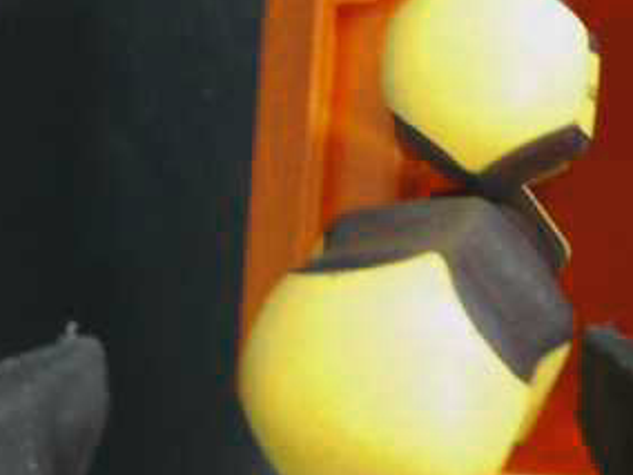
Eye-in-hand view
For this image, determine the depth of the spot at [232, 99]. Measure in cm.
46.3 cm.

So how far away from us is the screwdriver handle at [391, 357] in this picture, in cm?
13.1 cm.

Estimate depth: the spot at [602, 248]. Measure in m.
0.348 m.

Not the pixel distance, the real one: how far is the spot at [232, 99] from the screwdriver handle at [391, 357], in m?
0.338 m.

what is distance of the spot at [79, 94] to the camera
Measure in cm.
39.0 cm.

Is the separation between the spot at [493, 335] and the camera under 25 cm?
Yes.

